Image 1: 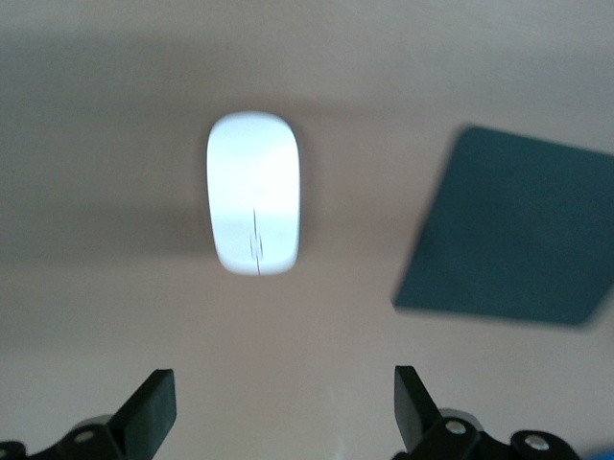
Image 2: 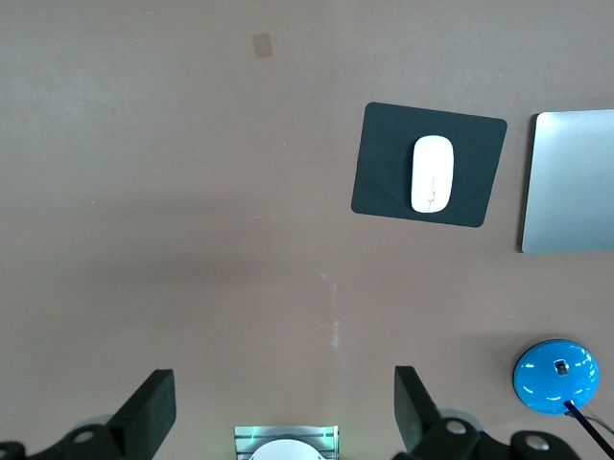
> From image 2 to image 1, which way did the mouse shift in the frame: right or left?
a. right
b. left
b
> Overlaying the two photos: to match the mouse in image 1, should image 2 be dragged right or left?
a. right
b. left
b
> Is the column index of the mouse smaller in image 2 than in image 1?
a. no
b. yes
a
